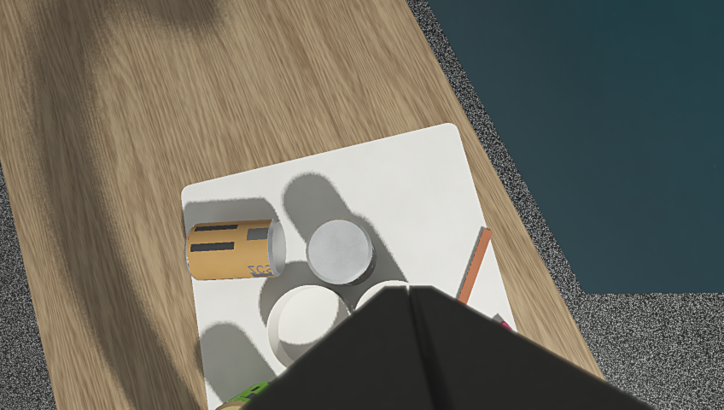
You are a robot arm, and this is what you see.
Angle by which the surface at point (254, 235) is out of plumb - 71 degrees
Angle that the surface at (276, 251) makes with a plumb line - 1 degree
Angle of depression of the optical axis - 77 degrees
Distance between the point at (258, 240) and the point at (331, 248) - 10.3 cm
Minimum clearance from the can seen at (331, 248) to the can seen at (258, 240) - 4.8 cm
